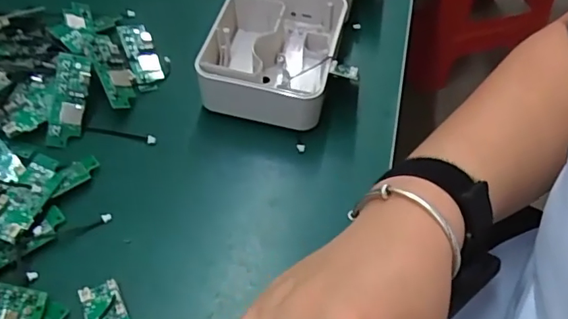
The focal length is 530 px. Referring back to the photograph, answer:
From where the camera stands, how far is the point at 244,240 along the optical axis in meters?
0.370

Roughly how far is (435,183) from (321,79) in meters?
0.156

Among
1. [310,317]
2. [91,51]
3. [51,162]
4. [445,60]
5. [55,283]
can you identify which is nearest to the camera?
[310,317]

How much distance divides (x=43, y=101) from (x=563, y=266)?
371 mm

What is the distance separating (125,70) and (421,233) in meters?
0.291

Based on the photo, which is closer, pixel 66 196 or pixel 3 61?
pixel 66 196

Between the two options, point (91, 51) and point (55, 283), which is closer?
point (55, 283)

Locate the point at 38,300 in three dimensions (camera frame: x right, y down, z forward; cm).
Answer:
(-14.8, 8.6, 32.8)

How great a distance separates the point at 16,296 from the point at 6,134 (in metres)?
0.134

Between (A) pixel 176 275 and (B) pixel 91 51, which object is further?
(B) pixel 91 51

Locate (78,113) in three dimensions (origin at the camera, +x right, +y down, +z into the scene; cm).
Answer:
(-15.3, -3.4, 41.4)

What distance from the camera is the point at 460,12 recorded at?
1270mm

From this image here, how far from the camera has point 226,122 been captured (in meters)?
0.427

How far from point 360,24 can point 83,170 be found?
26.6 cm

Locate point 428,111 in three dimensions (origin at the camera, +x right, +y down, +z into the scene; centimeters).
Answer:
(39.4, -13.0, 141.2)

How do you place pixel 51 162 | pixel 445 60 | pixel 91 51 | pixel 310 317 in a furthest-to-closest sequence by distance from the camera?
pixel 445 60
pixel 91 51
pixel 51 162
pixel 310 317

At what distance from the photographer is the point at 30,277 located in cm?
34.8

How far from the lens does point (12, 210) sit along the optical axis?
355mm

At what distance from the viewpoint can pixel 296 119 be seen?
1.343 feet

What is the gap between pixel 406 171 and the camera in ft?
0.953

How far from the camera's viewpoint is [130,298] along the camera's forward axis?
0.340 metres

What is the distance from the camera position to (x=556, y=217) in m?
0.251

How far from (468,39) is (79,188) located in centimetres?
115.3
